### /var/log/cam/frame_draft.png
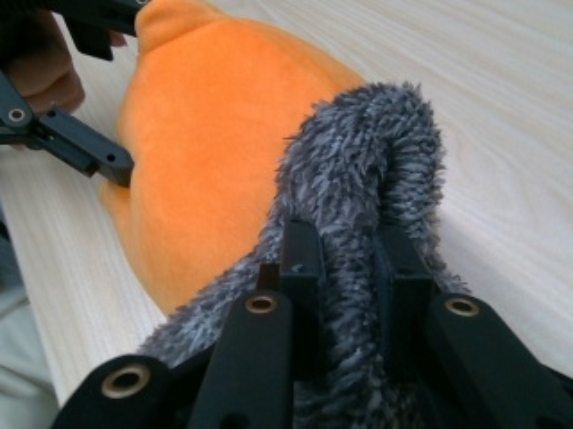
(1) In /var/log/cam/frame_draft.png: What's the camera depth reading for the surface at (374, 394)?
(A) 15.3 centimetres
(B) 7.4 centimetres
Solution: B
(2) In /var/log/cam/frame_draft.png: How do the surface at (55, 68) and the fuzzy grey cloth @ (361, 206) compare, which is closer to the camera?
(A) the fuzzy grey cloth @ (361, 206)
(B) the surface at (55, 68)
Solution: A
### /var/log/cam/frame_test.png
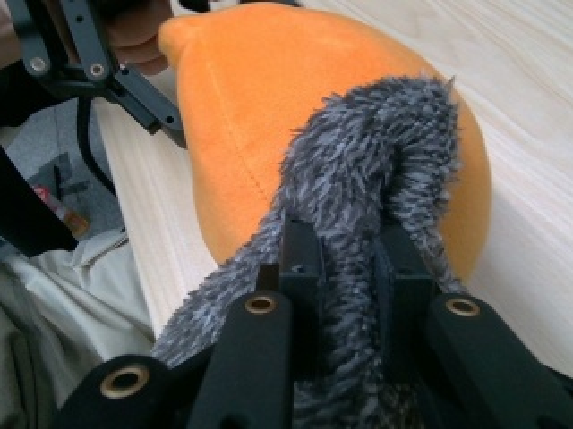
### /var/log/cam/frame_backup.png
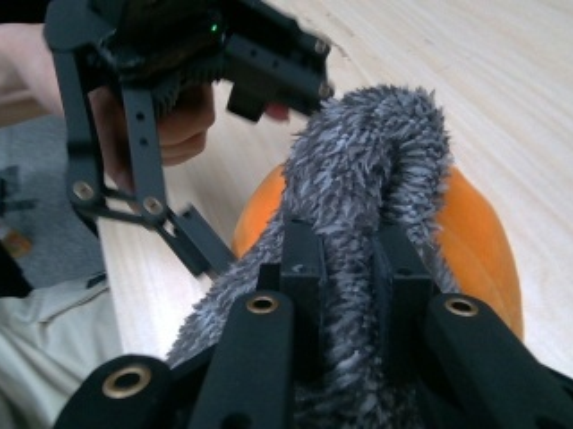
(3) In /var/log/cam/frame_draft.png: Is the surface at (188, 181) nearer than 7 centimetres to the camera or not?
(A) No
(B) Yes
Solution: A
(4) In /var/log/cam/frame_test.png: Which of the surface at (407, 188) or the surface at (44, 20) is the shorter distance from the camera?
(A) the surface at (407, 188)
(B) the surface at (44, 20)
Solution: A
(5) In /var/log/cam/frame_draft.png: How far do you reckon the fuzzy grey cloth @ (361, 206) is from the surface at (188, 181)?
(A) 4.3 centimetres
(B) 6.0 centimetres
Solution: B
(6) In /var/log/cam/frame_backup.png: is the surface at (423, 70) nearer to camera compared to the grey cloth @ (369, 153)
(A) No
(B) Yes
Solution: A
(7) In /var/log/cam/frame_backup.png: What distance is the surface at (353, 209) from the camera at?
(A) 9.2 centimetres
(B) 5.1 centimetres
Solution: A
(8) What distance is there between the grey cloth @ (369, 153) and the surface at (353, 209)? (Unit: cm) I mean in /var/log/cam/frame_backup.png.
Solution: 1.8 centimetres
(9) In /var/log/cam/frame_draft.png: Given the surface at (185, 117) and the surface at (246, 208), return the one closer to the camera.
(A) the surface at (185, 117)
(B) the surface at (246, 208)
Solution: B
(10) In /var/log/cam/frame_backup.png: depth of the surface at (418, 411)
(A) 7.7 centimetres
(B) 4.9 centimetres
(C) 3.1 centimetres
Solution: A
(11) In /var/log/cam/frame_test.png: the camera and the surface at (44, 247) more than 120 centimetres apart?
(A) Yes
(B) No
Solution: B
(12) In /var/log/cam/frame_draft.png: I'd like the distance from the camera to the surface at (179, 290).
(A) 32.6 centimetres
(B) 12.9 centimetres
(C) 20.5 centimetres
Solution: B
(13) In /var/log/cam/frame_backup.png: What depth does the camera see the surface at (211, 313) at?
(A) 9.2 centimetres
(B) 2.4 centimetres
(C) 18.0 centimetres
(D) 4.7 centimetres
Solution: A
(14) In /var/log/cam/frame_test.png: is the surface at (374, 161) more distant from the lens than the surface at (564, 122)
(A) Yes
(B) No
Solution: B
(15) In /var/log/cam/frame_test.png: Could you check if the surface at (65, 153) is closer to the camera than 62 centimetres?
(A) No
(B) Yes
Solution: A
